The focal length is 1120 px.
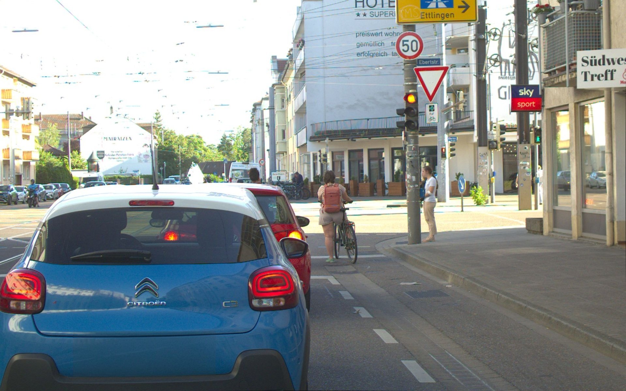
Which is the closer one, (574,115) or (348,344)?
(348,344)

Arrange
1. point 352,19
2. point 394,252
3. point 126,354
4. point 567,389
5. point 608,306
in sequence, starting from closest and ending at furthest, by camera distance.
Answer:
point 126,354, point 567,389, point 608,306, point 394,252, point 352,19

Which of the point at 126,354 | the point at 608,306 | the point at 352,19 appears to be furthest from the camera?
the point at 352,19

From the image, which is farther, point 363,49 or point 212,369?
point 363,49

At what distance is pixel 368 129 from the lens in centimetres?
6861

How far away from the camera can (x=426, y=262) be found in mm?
18769

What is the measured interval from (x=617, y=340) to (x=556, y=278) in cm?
525

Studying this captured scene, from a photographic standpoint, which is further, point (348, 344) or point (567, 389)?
point (348, 344)

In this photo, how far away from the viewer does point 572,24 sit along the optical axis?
1976 cm

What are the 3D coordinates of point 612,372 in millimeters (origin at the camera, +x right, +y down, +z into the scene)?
(2330, 1389, 8644)

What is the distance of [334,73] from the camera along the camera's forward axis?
74.0m

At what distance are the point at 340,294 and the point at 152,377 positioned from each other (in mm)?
9597

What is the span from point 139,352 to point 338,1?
69.5m

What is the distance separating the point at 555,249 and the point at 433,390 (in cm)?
1176

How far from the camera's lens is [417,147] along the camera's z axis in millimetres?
69731

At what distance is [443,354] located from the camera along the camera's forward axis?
9929 mm

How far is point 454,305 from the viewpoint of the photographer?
13.3 meters

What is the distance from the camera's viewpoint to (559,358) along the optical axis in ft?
30.6

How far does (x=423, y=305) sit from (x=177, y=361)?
8.28 meters

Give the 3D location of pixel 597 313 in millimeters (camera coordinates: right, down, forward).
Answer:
(2860, 1205, 11141)

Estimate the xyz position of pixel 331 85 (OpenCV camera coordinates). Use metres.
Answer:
(1.37, -6.99, 74.08)

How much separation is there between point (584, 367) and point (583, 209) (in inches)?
500

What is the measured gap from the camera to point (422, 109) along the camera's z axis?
7428 cm
